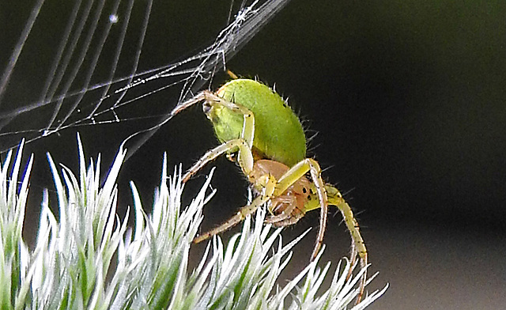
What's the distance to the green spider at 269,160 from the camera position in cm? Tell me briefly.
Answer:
4.0 cm.
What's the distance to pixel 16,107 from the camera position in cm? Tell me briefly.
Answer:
4.6 cm.
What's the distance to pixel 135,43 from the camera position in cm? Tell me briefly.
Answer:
4.8 cm.
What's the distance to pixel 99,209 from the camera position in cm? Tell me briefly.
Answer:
3.4 cm.
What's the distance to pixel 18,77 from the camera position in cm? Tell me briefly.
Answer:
4.6 cm.
